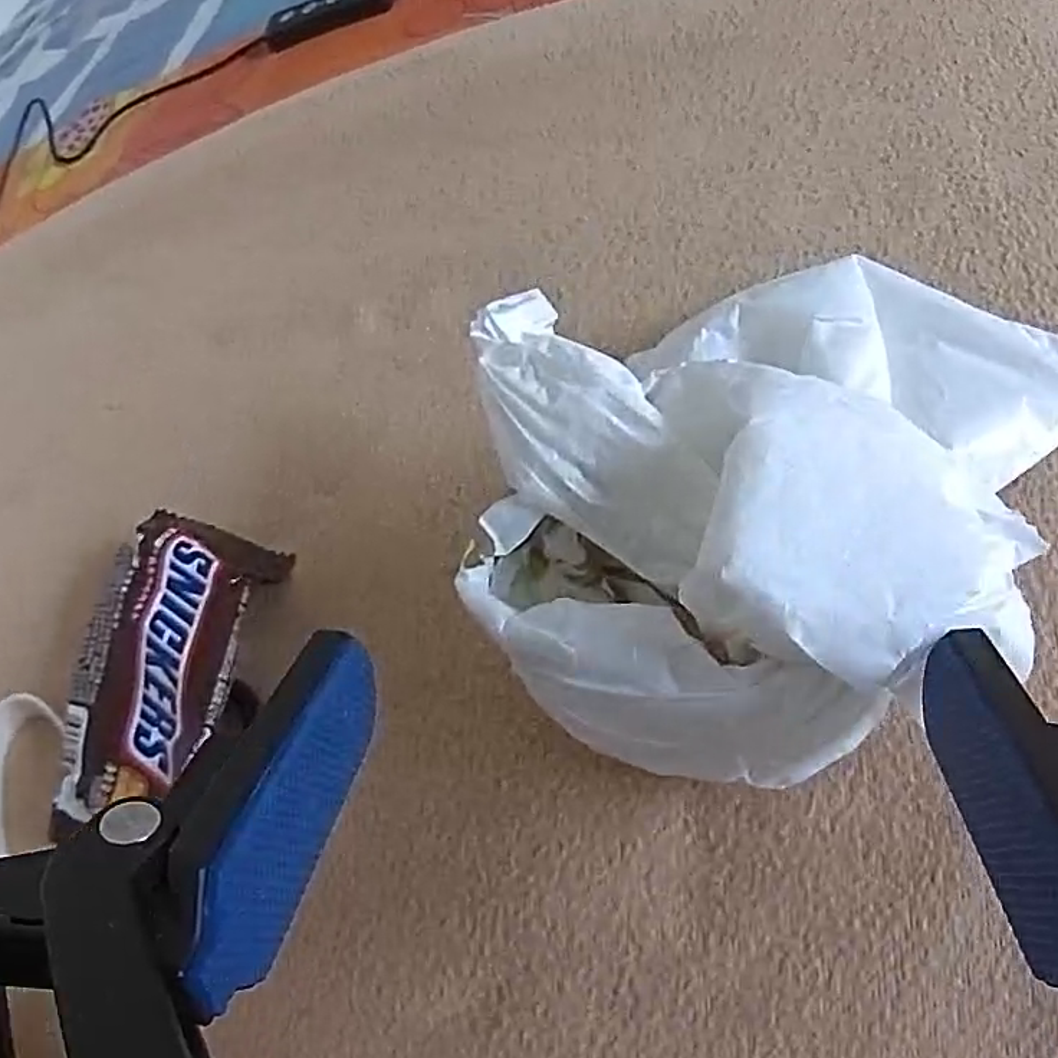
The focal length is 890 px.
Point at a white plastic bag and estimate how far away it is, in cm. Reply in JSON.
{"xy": [735, 544], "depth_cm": 11.3}
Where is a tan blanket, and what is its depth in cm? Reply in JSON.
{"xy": [591, 1037], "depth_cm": 12.4}
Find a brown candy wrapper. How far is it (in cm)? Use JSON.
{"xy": [151, 686], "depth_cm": 16.6}
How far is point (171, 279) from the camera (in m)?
0.270
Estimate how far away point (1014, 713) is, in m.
0.088
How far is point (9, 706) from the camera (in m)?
0.186
